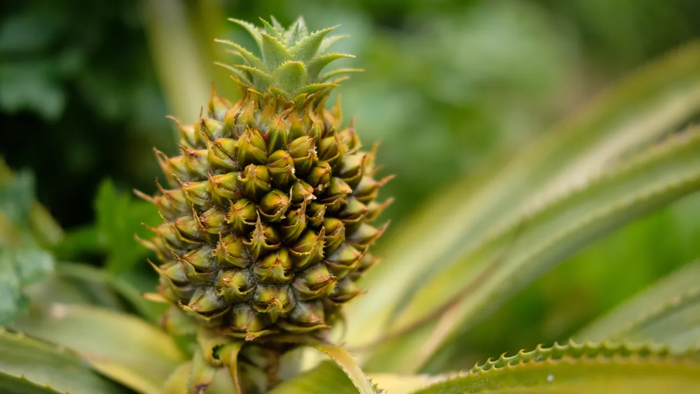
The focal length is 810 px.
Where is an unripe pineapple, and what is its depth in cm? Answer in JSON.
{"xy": [269, 198], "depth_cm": 39.5}
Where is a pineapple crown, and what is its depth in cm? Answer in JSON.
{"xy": [287, 60], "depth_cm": 40.6}
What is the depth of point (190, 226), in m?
0.41
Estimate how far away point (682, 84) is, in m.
0.58
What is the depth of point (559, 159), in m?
0.59
